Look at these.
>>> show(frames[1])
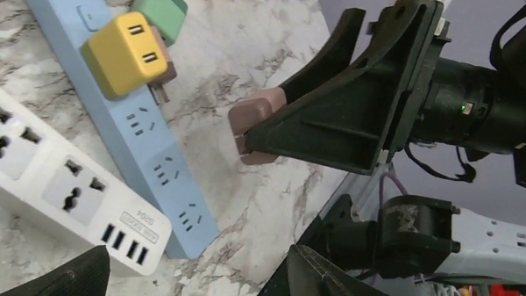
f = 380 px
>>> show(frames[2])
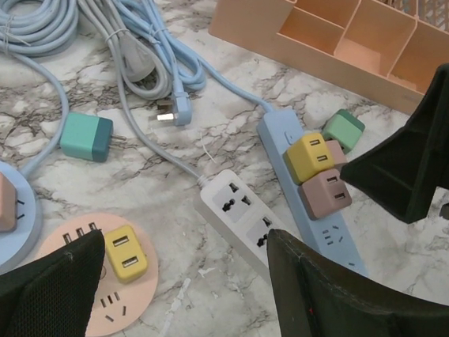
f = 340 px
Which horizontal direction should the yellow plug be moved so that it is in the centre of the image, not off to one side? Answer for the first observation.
right

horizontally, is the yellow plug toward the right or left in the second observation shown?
left

